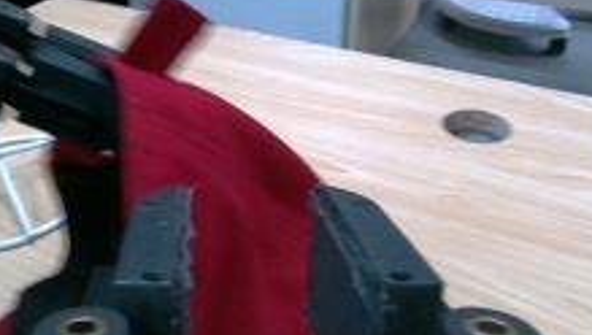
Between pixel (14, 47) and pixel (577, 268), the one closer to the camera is pixel (14, 47).
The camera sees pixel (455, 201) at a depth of 40.5 centimetres.
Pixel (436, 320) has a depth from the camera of 7.6 centimetres.
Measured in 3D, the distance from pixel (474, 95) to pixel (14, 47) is 41.3 centimetres.
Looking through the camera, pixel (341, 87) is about 53.1 centimetres away.
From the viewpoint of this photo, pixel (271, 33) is 167.3 centimetres away.
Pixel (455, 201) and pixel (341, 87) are 16.9 centimetres apart.
